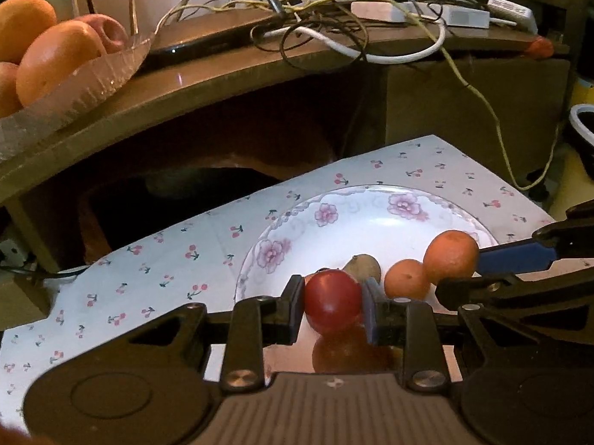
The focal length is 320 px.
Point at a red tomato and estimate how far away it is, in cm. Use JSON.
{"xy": [332, 300], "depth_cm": 13.9}
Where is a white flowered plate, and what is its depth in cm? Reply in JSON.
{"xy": [392, 224], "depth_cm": 25.3}
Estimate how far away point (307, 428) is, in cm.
4.5
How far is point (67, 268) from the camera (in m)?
0.243
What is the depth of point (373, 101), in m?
0.353
